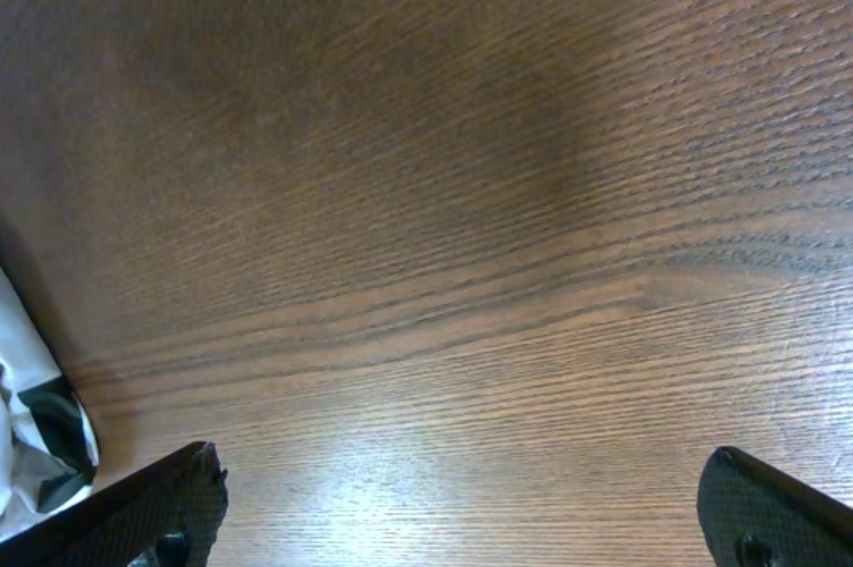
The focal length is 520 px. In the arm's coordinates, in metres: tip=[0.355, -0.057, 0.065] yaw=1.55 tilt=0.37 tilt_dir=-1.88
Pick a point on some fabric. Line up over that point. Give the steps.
Fabric: at (27, 437)
Going straight down, the gripper lands at: (546, 324)
Gap right in the image ≈ -0.265 m
Gap up in the image ≈ -0.100 m
Image right, in the arm's axes = (cos(yaw), sin(yaw)) = (cos(1.55), sin(1.55)) = (0.021, 1.000)
Image up, in the arm's axes = (-sin(yaw), cos(yaw)) = (-1.000, 0.021)
Move = gap right · image right + gap up · image up = -0.265 · (0.021, 1.000) + (-0.100) · (-1.000, 0.021) = (0.094, -0.267) m
Target = tip + move = (0.355, -0.057) + (0.094, -0.267) = (0.449, -0.324) m
Distance to move = √(0.094² + (-0.267)²) = 0.283 m
Lined up before moving (within 0.02 m)? 0.283 ≥ 0.02, so no
